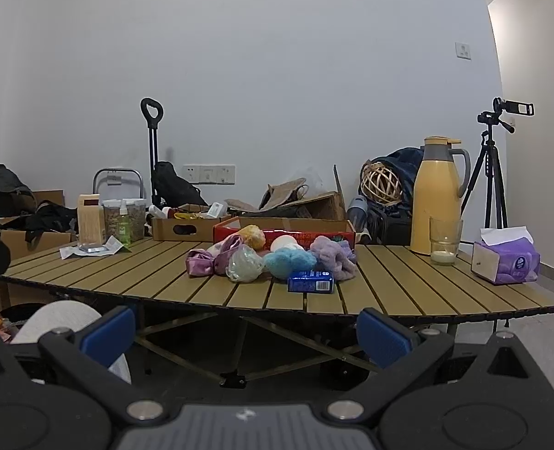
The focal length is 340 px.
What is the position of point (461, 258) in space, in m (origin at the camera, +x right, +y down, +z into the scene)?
(0.487, 0.086, 0.802)

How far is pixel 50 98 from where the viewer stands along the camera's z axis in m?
1.57

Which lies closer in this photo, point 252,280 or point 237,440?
point 237,440

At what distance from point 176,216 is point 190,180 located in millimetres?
621

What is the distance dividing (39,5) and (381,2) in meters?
2.11

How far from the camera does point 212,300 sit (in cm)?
51.2

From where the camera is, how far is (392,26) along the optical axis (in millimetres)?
1425

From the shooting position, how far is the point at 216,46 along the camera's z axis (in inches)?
59.11

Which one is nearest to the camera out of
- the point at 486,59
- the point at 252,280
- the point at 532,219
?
the point at 252,280

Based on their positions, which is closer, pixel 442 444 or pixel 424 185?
pixel 442 444

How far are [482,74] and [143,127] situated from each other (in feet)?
5.79

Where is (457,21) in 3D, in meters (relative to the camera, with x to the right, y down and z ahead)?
(0.979, -1.064, 1.386)

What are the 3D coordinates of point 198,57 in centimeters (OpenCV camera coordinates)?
(-37.5, -82.9, 151.5)

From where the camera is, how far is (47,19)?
59.50 inches

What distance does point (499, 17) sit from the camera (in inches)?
88.31

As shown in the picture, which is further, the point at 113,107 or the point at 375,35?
the point at 113,107

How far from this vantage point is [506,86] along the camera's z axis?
233.6 cm

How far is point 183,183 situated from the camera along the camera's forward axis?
1393mm

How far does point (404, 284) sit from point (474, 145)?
4.063 ft

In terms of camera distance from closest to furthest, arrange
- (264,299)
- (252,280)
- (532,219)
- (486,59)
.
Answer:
(264,299) < (252,280) < (486,59) < (532,219)

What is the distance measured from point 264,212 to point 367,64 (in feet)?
3.11

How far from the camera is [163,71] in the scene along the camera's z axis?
153.2 centimetres

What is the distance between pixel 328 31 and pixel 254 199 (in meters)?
0.90
